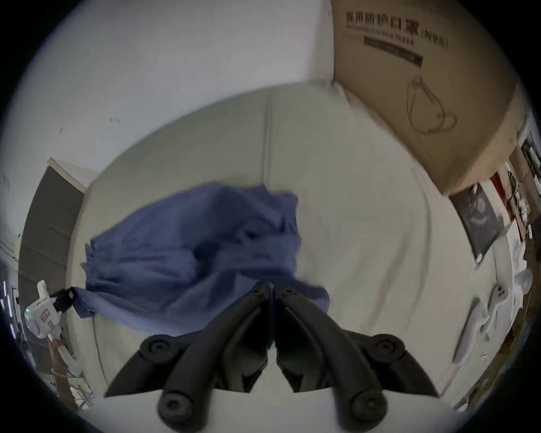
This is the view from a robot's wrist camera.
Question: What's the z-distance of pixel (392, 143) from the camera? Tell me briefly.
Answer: Looks like 25.0 cm.

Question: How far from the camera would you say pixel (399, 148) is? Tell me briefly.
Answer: It's 24.2 cm away.

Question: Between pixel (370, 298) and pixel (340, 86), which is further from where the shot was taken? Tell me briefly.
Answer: Pixel (340, 86) is the farther one.

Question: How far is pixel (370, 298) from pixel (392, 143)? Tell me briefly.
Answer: Straight line: 30.4 cm.

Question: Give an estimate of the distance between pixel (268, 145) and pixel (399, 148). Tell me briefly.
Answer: Around 27.4 cm.

